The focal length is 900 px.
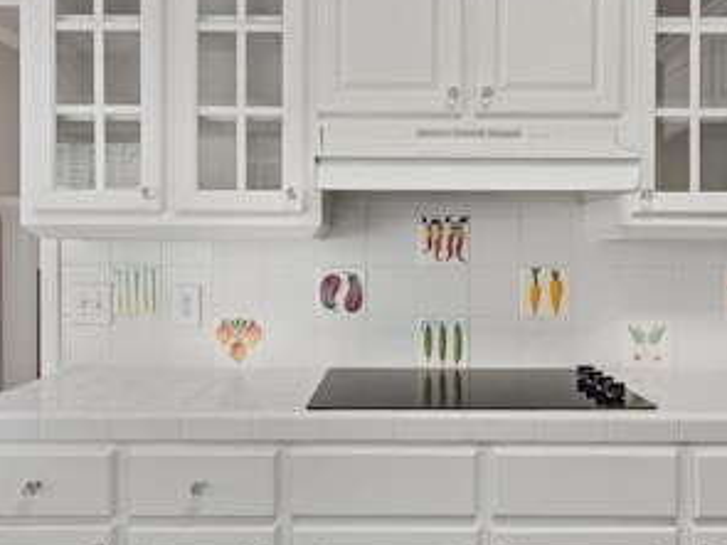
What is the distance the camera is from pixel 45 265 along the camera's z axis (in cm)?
255

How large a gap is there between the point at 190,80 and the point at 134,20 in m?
0.21

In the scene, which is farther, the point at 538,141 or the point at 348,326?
the point at 348,326

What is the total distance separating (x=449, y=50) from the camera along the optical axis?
2191mm

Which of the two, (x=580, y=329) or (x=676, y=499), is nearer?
(x=676, y=499)

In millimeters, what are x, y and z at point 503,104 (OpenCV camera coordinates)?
(347, -414, 2189)

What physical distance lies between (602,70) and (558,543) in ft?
3.68

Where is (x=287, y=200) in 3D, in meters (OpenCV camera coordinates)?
(-0.19, -0.18, 2.23)

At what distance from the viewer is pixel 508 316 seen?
2.53 metres

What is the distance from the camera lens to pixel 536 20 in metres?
2.18

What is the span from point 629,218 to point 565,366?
0.52m

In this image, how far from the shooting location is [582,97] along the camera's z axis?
218 centimetres

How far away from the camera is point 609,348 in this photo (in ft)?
8.30

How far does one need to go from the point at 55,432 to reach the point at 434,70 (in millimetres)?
1207

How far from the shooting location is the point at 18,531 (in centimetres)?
191

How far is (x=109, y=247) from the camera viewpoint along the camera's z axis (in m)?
2.57

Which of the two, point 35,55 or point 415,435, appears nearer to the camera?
point 415,435

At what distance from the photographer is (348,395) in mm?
2076

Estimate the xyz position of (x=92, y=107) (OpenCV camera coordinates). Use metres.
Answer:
(-0.67, -0.41, 2.25)

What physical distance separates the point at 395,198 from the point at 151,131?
27.6 inches

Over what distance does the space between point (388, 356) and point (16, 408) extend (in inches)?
39.6
